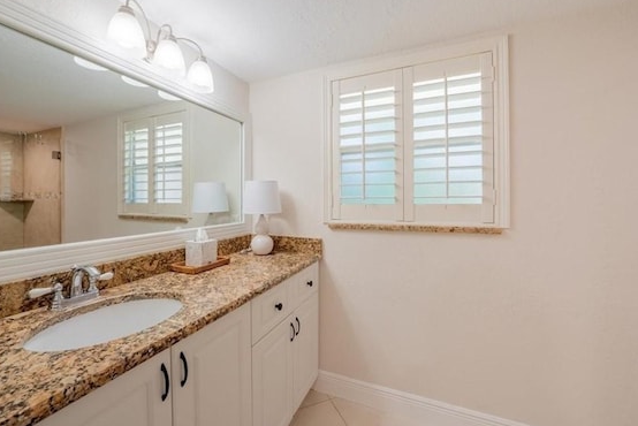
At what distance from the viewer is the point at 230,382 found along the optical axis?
3.30 feet

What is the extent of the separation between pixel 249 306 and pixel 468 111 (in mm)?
1415

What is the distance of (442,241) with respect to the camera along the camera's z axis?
155 centimetres

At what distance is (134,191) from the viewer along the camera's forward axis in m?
1.29

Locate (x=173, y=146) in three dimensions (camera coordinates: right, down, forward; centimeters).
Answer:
(-77, -35, 147)

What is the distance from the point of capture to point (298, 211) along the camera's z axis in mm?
1880

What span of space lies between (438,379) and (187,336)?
142 cm

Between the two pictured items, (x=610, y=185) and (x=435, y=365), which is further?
(x=435, y=365)

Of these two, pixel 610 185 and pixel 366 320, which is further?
pixel 366 320

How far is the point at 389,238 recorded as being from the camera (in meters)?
1.65

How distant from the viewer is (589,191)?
129cm

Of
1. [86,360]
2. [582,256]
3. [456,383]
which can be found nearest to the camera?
[86,360]

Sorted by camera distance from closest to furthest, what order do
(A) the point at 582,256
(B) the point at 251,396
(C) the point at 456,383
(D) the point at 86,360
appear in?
(D) the point at 86,360 < (B) the point at 251,396 < (A) the point at 582,256 < (C) the point at 456,383

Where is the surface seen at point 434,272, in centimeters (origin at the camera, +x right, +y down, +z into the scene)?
(64, 33, 157)

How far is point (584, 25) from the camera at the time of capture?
129 cm

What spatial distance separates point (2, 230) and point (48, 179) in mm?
221

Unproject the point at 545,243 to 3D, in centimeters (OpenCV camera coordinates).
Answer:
(110, 15, 137)

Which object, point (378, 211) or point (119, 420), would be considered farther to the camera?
point (378, 211)

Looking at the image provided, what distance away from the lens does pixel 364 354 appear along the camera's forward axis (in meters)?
1.73

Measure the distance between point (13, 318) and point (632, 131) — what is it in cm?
243

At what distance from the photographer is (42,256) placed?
960mm

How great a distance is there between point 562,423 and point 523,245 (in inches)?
33.9

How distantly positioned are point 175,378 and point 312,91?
1662mm
